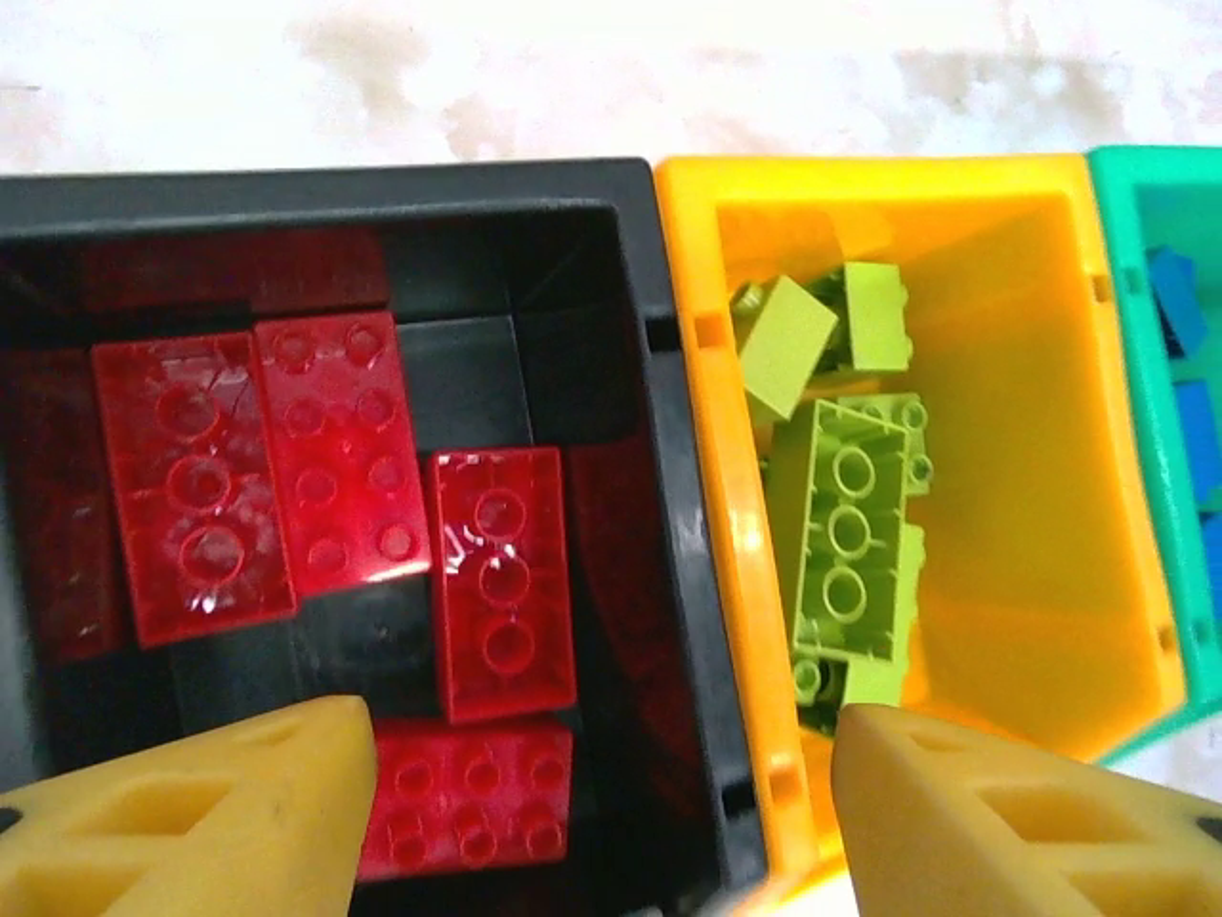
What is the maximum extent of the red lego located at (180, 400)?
About 63mm.

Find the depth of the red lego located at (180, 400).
About 162mm.

